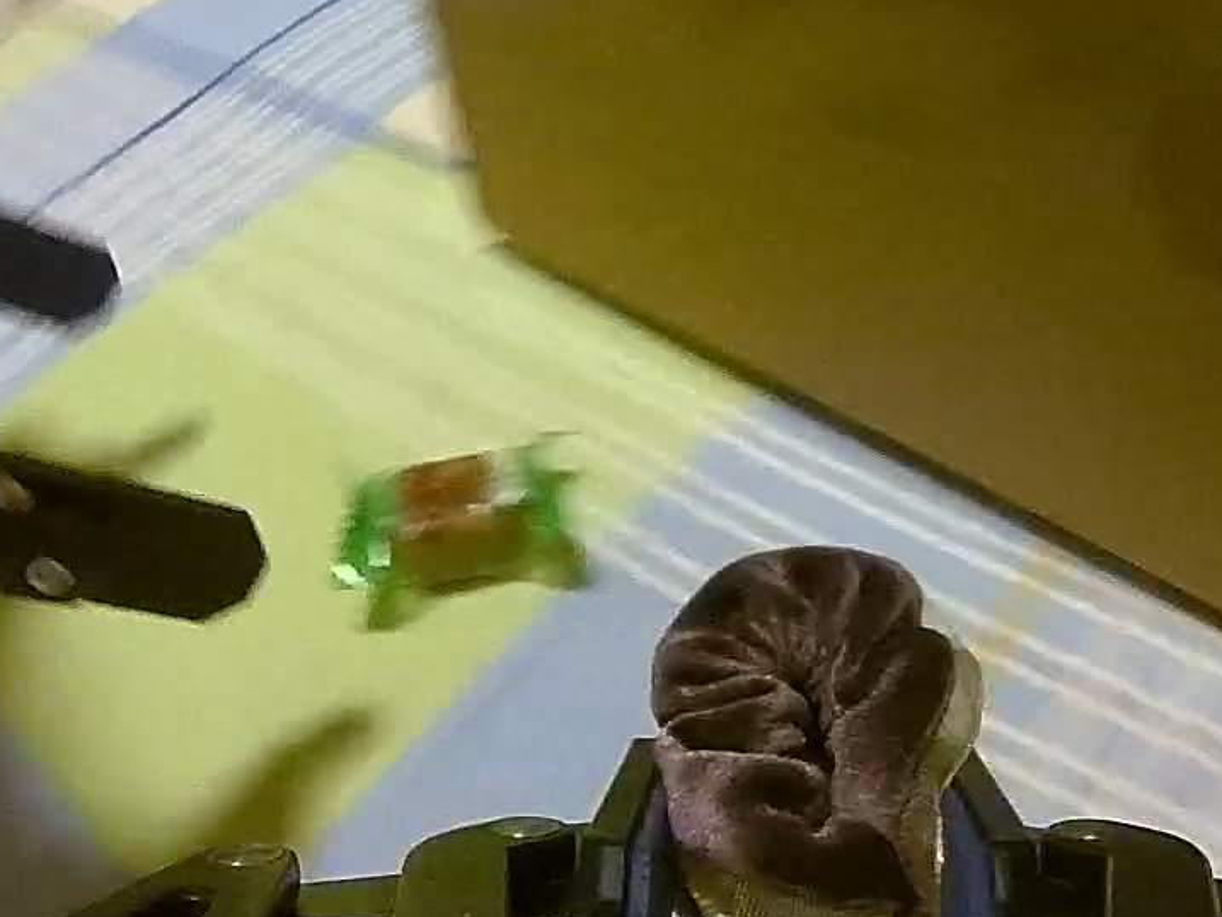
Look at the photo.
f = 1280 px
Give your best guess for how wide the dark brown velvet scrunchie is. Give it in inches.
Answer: 1.2 inches
